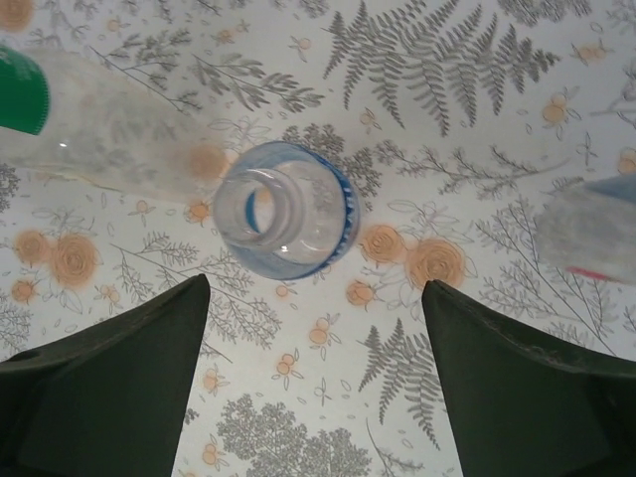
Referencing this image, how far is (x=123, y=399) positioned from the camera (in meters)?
0.086

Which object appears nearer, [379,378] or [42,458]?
[42,458]

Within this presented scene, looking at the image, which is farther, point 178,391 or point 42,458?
point 178,391

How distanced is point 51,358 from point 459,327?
9.8 cm

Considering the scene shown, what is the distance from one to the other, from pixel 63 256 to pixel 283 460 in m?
0.245

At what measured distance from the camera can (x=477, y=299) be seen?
0.271 metres

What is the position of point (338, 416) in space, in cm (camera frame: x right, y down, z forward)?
(1.4, 13.3, 28.8)

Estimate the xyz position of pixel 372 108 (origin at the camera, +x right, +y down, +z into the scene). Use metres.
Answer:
(0.038, -0.092, 0.281)

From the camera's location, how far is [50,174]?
0.327 meters

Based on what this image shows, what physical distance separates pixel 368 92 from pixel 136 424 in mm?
253

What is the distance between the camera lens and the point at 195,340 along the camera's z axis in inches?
5.26

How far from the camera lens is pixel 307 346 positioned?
29.1 cm

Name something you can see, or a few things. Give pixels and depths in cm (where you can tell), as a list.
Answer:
- tall bottle (99, 140): 17.9 cm
- water bottle (283, 210)

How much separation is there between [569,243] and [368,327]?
5.83 inches

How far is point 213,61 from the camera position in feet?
0.987

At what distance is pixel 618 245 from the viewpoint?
0.839 ft

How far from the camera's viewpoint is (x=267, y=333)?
0.296m

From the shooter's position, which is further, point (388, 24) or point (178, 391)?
point (388, 24)
